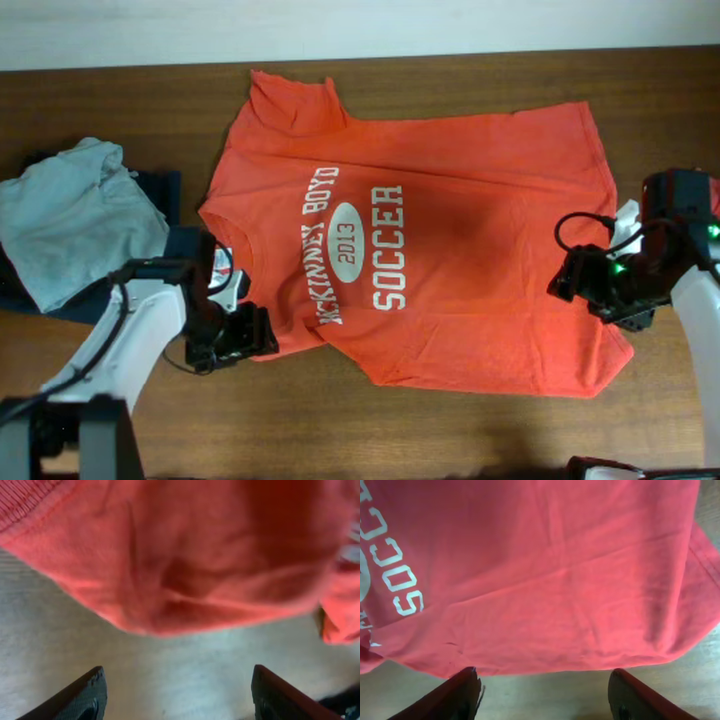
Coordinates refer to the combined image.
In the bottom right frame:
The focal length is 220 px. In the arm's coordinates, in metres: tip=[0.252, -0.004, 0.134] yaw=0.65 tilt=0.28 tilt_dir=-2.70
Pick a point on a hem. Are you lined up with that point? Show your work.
Hem: at (719, 571)
Where the gripper would land: (581, 584)
Error right in the picture ≈ 0.119 m
Error up in the picture ≈ 0.023 m
Picture right, in the arm's axes = (cos(yaw), sin(yaw)) = (cos(0.65), sin(0.65)) = (0.796, 0.605)
Picture up, in the arm's axes = (-sin(yaw), cos(yaw)) = (-0.605, 0.796)
Move = error right × picture right + error up × picture up = 0.119 × (0.796, 0.605) + 0.023 × (-0.605, 0.796) = (0.081, 0.090) m
Target = tip + move = (0.252, -0.004) + (0.081, 0.090) = (0.333, 0.086) m
Length of the move = √(0.081² + 0.090²) = 0.121 m
Lined up (within 0.02 m)? 0.121 ≥ 0.02, so no
